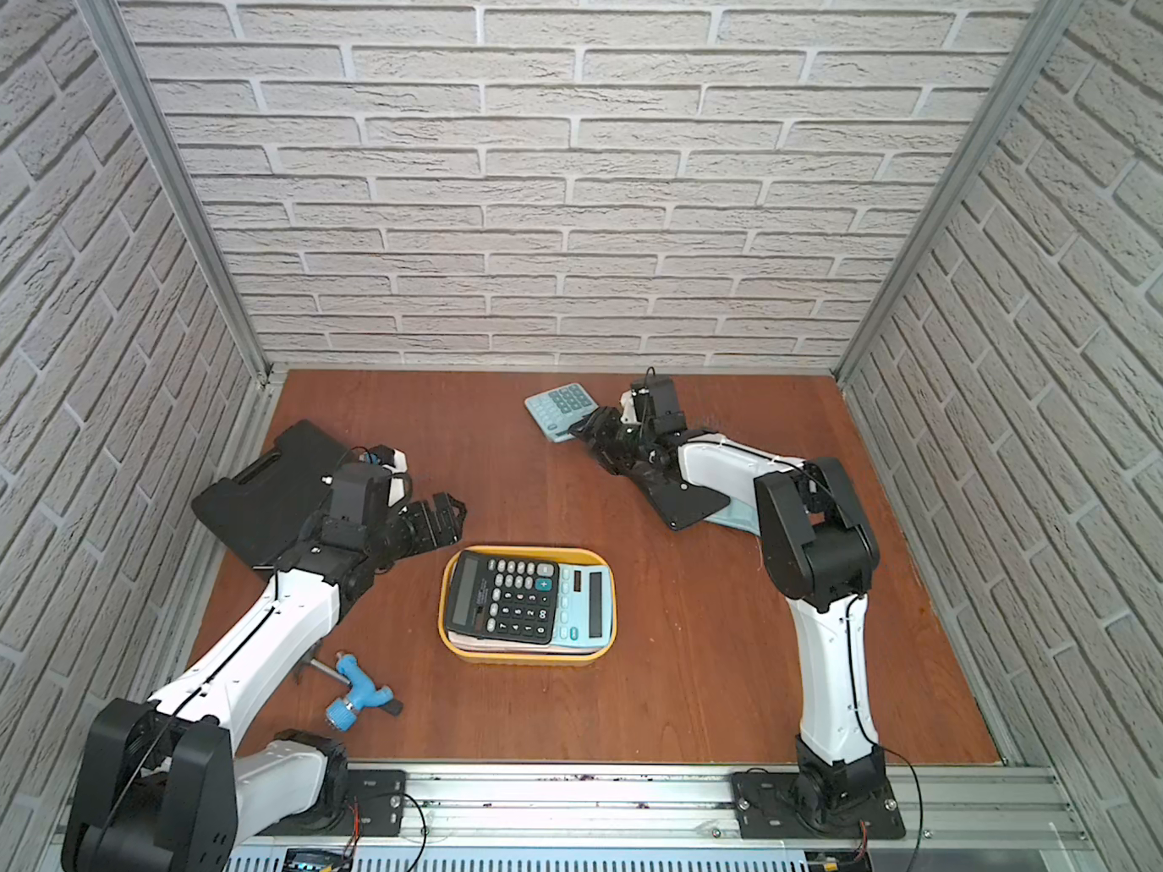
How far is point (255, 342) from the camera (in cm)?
119.9
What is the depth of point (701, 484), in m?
0.771
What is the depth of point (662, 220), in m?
1.020
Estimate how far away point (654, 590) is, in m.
0.941
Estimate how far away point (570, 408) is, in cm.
114.0
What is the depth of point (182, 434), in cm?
99.2
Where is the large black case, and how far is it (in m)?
(255, 509), 0.965 m
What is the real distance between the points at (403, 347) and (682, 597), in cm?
70.7
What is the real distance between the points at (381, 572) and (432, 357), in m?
0.606
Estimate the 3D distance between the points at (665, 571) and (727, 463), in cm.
31.2
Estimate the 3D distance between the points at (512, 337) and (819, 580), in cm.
76.9
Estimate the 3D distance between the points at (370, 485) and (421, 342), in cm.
61.5
